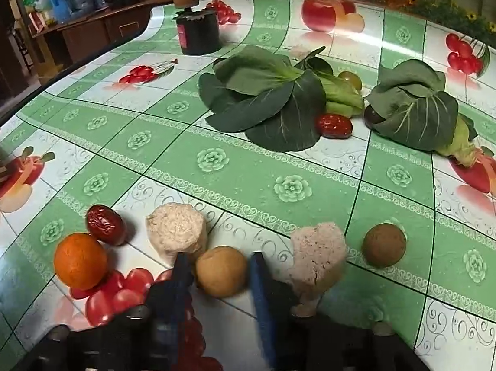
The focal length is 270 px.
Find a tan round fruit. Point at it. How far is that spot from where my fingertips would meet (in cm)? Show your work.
Where the fingertips would meet: pixel (216, 267), depth: about 12.9 cm
Tan round fruit: pixel (221, 270), depth: about 11.0 cm
Ahead = object depth - fingertip depth = 11.0 - 12.9 = -1.9 cm
Right of the fingertips: about 0.2 cm
Down from the fingertips: about -0.4 cm
Total distance = sqrt(ahead^2 + right^2 + down^2) = sqrt((-1.9)^2 + 0.2^2 + (-0.4)^2) = 2.0 cm
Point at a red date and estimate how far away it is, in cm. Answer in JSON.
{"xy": [106, 225], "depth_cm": 13.8}
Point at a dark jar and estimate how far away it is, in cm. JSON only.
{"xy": [196, 29], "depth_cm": 29.7}
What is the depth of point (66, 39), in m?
1.234
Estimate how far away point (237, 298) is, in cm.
12.0
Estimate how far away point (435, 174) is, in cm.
15.0
